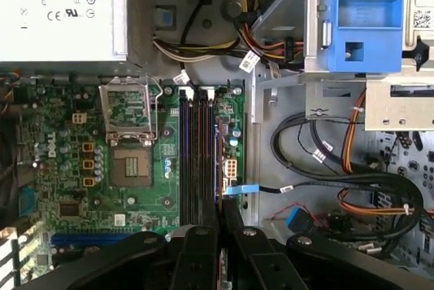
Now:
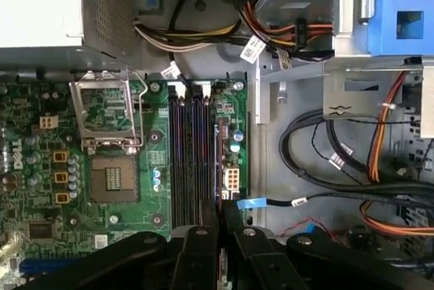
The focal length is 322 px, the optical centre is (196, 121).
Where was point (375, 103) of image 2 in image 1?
[347, 106]
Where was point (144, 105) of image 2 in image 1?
[159, 105]
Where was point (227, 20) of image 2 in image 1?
[229, 37]
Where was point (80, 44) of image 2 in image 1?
[124, 59]
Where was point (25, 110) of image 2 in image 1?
[59, 108]
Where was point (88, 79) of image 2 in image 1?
[115, 83]
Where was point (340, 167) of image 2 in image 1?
[321, 160]
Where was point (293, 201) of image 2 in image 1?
[282, 188]
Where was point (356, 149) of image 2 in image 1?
[335, 145]
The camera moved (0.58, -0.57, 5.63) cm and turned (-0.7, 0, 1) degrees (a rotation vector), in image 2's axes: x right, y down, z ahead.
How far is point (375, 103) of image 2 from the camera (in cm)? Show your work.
Match in image 1: (347, 106)
Lens distortion: small
Corrected for the turn = (347, 106) rotated by (0.7, 0, -1) degrees = (347, 99)
Parallax in x = 347 − 375 = -28 px
Pixels from centre = 347 − 196 = 151 px
Depth = (focal length × move right − pixels from centre × move ahead) ÷ parallax = (322 × 0.58 − 151 × 5.63) ÷ (-28) = (186.76 − 850.13) ÷ (-28) = -663.37 ÷ (-28) = 23.7 cm
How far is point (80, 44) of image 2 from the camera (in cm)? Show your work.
Match in image 1: (124, 59)
Lens distortion: small
Corrected for the turn = (124, 59) rotated by (0.7, 0, -1) degrees = (123, 56)
Parallax in x = 123 − 80 = 43 px
Pixels from centre = 123 − 196 = -73 px
Depth = (focal length × move right − pixels from centre × move ahead) ÷ parallax = (322 × 0.58 − (-73) × 5.63) ÷ 43 = (186.76 − (-410.99)) ÷ 43 = 597.75 ÷ 43 = 13.9 cm
